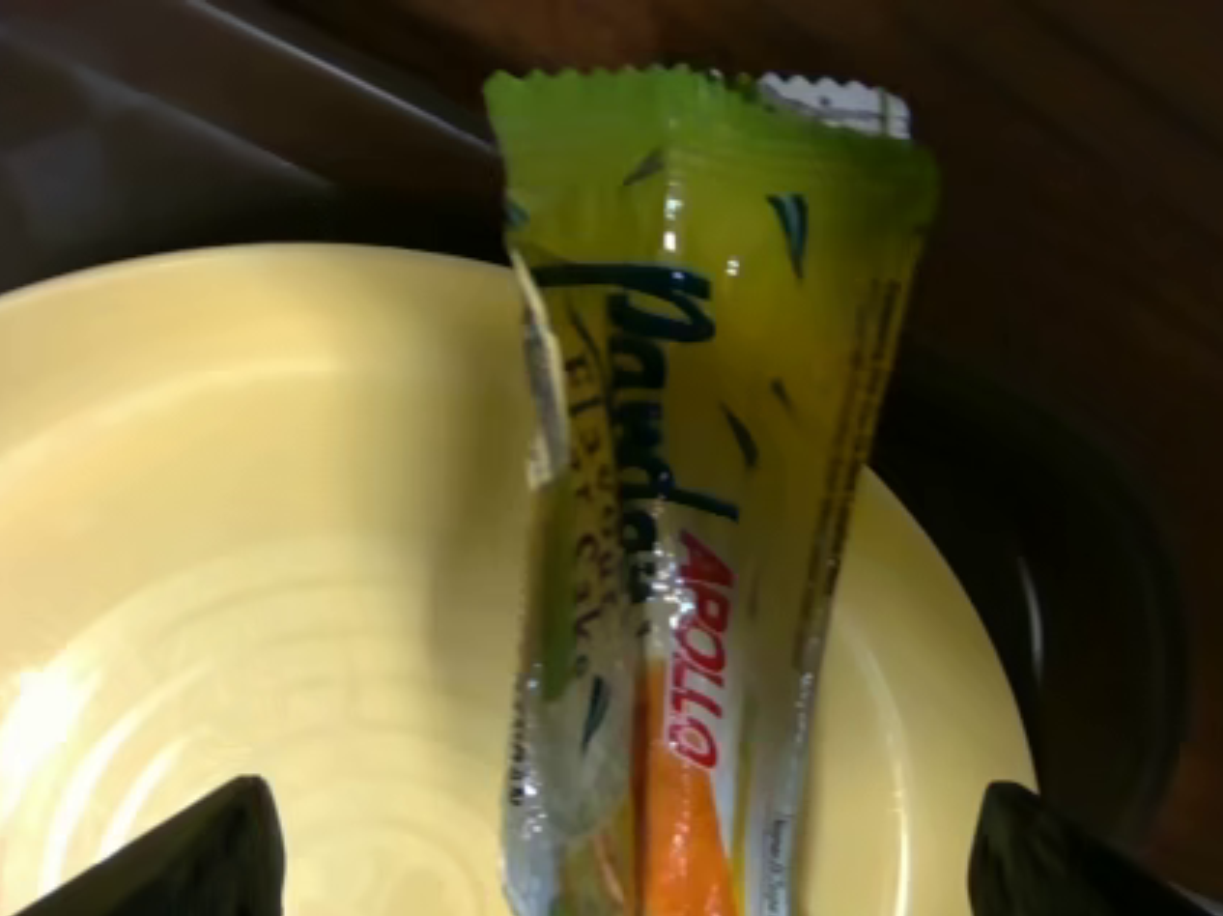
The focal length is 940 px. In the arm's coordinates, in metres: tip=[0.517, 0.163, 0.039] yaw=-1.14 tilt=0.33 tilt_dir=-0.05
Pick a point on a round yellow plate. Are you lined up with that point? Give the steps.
Round yellow plate: pixel (111, 546)
Going straight down, the gripper lands at: (568, 715)
Gap right in the picture: about -0.061 m
Gap up in the picture: about 0.026 m
Picture right, in the arm's axes = (cos(yaw), sin(yaw)) = (cos(-1.14), sin(-1.14)) = (0.418, -0.909)
Picture up, in the arm's axes = (-sin(yaw), cos(yaw)) = (0.909, 0.418)
Move = gap right * picture right + gap up * picture up = -0.061 * (0.418, -0.909) + 0.026 * (0.909, 0.418) = (-0.002, 0.066) m
Target = tip + move = (0.517, 0.163) + (-0.002, 0.066) = (0.515, 0.229) m
Distance to move = sqrt((-0.002)^2 + 0.066^2) = 0.066 m
Lined up (within 0.02 m)? 0.066 >= 0.02, so no
